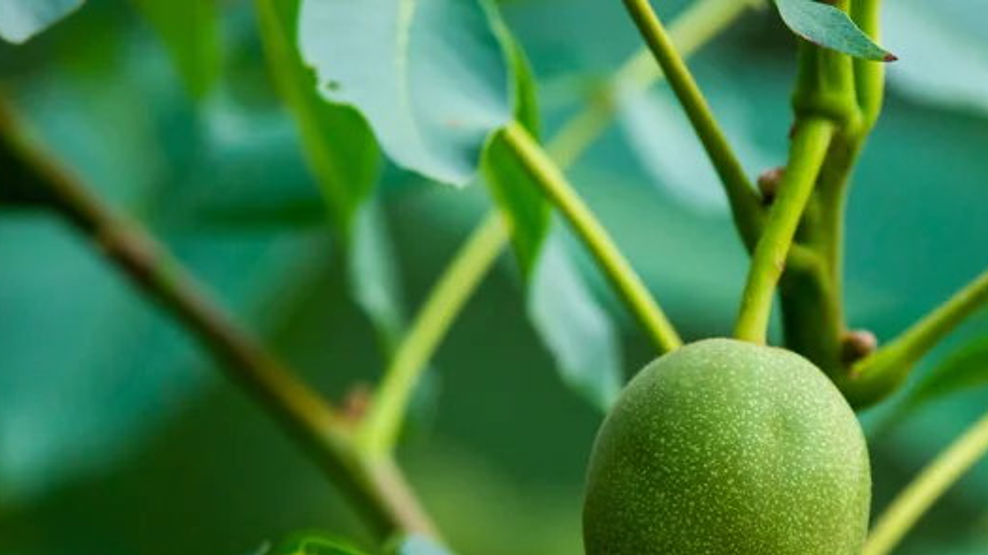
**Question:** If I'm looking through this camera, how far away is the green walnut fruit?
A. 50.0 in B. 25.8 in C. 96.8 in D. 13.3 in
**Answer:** D

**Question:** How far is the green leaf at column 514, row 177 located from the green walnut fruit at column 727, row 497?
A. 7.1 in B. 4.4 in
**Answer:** B

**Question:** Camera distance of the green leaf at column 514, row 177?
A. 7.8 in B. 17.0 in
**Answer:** B

